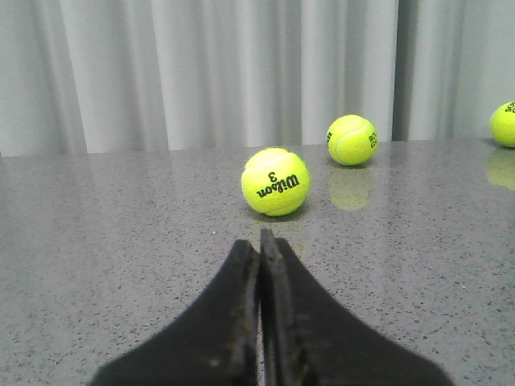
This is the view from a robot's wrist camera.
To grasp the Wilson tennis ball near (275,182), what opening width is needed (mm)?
I'd put it at 67 millimeters.
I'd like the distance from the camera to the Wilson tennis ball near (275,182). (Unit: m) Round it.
I'd say 0.37 meters.
